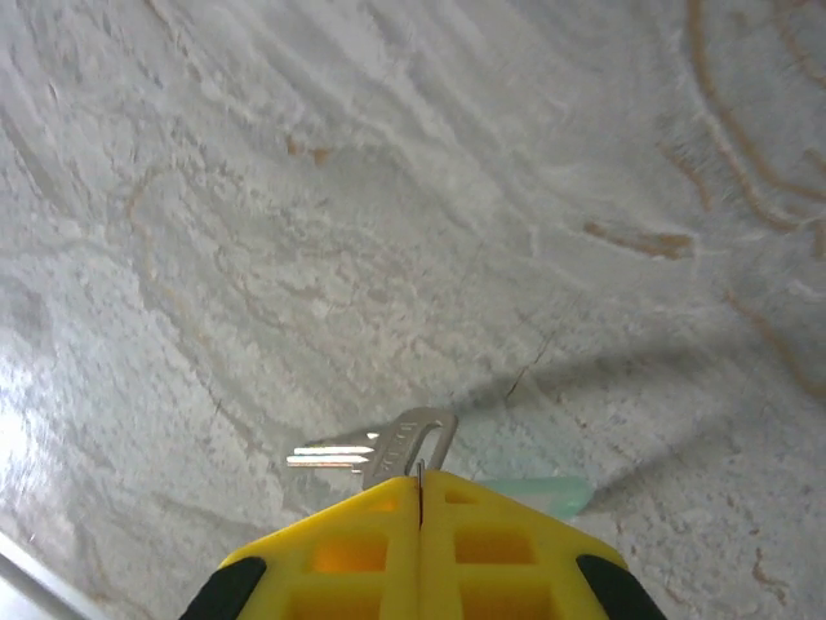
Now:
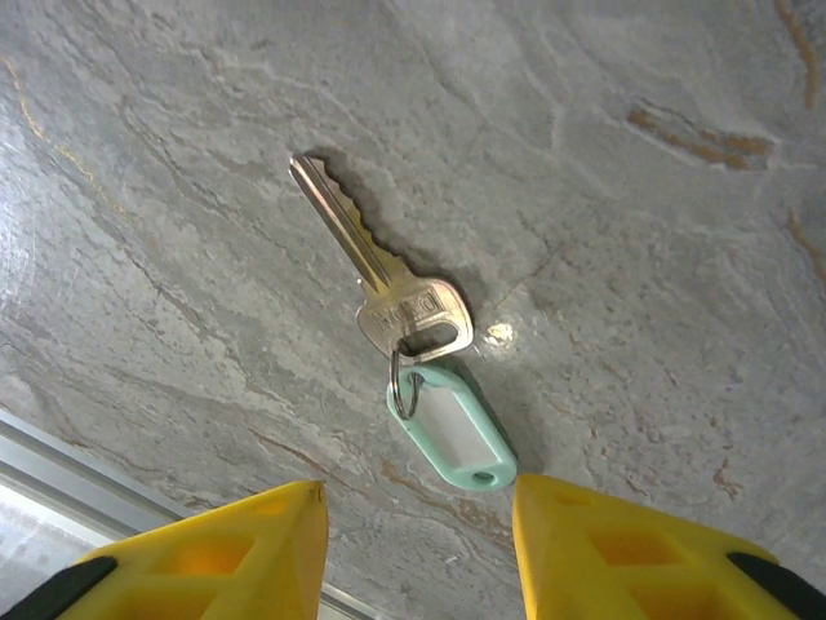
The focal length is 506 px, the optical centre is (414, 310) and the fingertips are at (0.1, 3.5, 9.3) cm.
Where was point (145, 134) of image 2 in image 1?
[230, 273]
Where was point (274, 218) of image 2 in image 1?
[322, 332]
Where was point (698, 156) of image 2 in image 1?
[642, 252]
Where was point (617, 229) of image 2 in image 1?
[595, 315]
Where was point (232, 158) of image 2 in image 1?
[294, 285]
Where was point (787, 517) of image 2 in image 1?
out of view
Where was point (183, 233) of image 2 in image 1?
[247, 351]
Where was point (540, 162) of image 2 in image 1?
[526, 267]
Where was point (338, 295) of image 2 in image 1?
[372, 397]
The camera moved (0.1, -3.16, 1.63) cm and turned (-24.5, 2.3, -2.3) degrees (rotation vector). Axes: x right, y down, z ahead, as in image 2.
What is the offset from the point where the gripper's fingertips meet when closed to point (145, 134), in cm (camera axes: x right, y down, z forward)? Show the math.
Match in image 1: (230, 273)
Lens distortion: small
With the camera's turn undone = (230, 273) rotated by (24.5, -2.3, 2.3) degrees = (185, 21)
Disparity in y = 21 − 134 = -113 px
Pixels from centre = 21 − 310 = -289 px
Depth = (focal length × move down − pixels from centre × move ahead) ÷ disparity = (506 × (-3.16) − (-289) × 1.63) ÷ (-113) = (-1598.96 − (-471.07)) ÷ (-113) = -1127.89 ÷ (-113) = 10.0 cm
Right of the camera = (x − centre x) × depth ÷ focal length = (145 − 414) × 10.0 ÷ 506 = -5.3 cm
Down from the camera = (y − centre y) × depth ÷ focal length = (134 − 310) × 10.0 ÷ 506 = -3.5 cm
From the fingertips = (right, down, depth) − fingertips = (-5.3, -3.5, 10.0) − (0.1, 3.5, 9.3) = (-5.4, -7.0, 0.7) cm
Is that point where the fingertips would close? no
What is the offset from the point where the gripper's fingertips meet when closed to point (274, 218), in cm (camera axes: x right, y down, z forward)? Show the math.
Match in image 1: (322, 332)
Lens distortion: small
With the camera's turn undone = (322, 332) rotated by (24.5, -2.3, 2.3) degrees = (296, 100)
Disparity in y = 100 − 218 = -118 px
Pixels from centre = 100 − 310 = -210 px
Depth = (focal length × move down − pixels from centre × move ahead) ÷ disparity = (506 × (-3.16) − (-210) × 1.63) ÷ (-118) = (-1598.96 − (-342.3)) ÷ (-118) = -1256.66 ÷ (-118) = 10.6 cm
Right of the camera = (x − centre x) × depth ÷ focal length = (274 − 414) × 10.6 ÷ 506 = -2.9 cm
Down from the camera = (y − centre y) × depth ÷ focal length = (218 − 310) × 10.6 ÷ 506 = -1.9 cm
From the fingertips = (right, down, depth) − fingertips = (-2.9, -1.9, 10.6) − (0.1, 3.5, 9.3) = (-3.0, -5.4, 1.3) cm
Is that point where the fingertips would close? no
